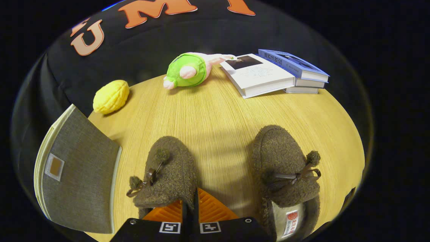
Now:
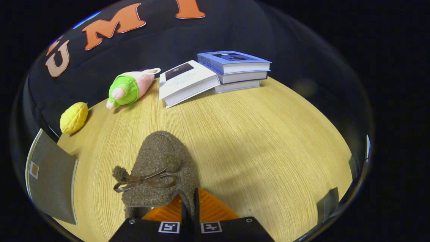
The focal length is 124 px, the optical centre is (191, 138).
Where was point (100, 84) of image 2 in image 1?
[143, 64]
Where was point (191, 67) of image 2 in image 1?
[259, 61]
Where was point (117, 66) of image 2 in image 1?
[165, 47]
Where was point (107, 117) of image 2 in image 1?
[160, 98]
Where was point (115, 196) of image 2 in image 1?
hidden
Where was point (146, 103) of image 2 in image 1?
[213, 88]
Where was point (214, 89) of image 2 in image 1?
[286, 89]
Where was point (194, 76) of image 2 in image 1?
[270, 72]
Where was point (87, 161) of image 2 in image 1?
[138, 149]
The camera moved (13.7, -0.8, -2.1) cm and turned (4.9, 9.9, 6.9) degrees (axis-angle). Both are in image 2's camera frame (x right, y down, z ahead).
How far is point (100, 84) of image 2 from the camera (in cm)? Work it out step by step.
Match in image 1: (143, 64)
Lens distortion: too large to triangulate
Depth by eye ≈ 51.5 cm
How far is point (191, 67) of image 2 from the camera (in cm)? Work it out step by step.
Match in image 1: (259, 61)
Lens distortion: too large to triangulate
Depth by eye ≈ 37.7 cm
